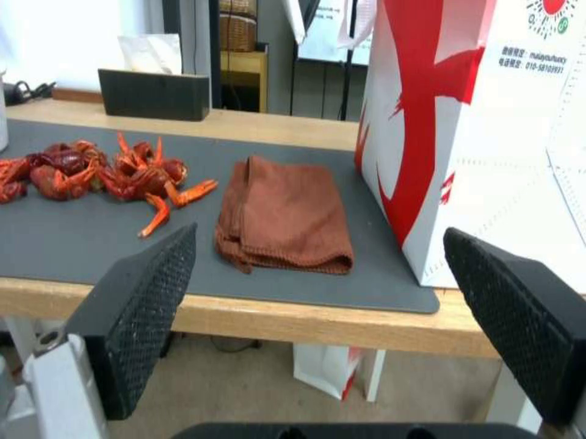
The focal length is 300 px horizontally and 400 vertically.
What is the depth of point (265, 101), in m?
2.51
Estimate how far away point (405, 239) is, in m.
0.31
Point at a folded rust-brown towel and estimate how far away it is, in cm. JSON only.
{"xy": [284, 216], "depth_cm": 33.7}
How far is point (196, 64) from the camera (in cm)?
111.6
